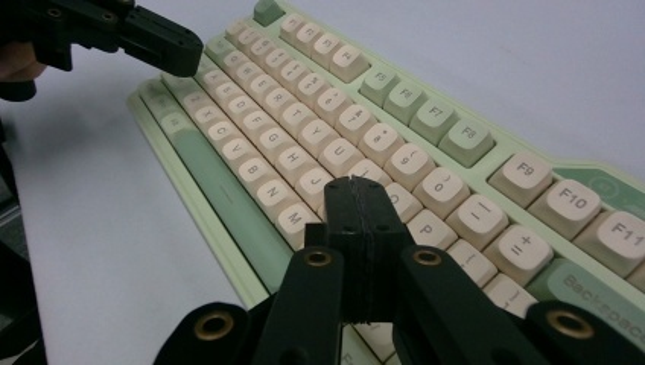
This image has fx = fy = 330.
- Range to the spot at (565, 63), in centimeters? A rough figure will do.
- It's roughly 21 centimeters from the lens.
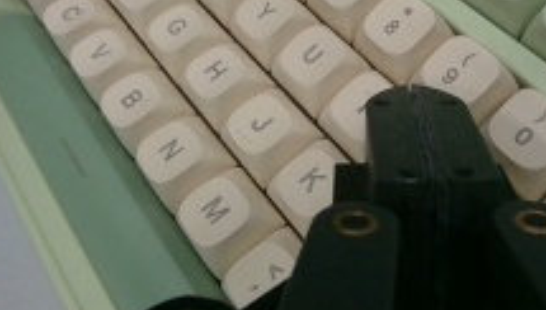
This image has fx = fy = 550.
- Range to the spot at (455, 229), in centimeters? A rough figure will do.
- It's roughly 7 centimeters from the lens.
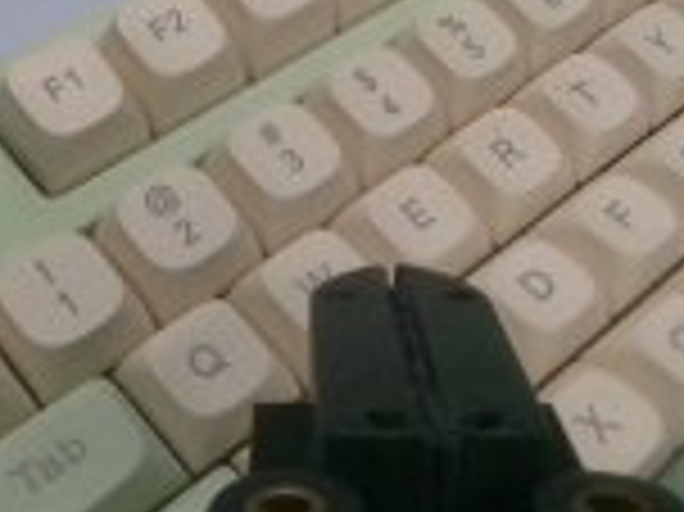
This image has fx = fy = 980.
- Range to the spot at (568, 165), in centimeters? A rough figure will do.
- It's roughly 15 centimeters from the lens.
